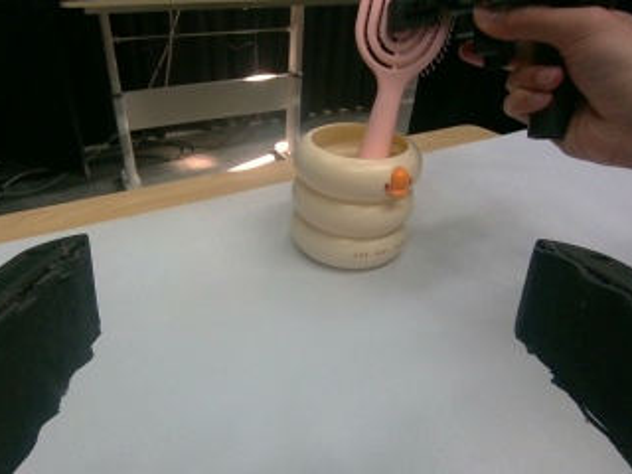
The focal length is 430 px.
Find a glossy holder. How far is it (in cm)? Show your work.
Location: (352, 192)
Edges: (295, 183), (409, 209)
Apparent size = √((409 - 295)² + (209 - 183)²) = 117 px
Physical size ≈ 9.2 cm
Distance from the camera = focal length × physical size / apparent size = 430 × 9.2 / 117 = 33.8 cm
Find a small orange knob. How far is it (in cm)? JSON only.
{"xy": [397, 184], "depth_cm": 30.7}
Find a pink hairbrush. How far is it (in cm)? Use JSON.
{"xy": [397, 54], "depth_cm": 32.8}
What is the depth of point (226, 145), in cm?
220.6
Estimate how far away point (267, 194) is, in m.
0.47
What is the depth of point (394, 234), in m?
0.35
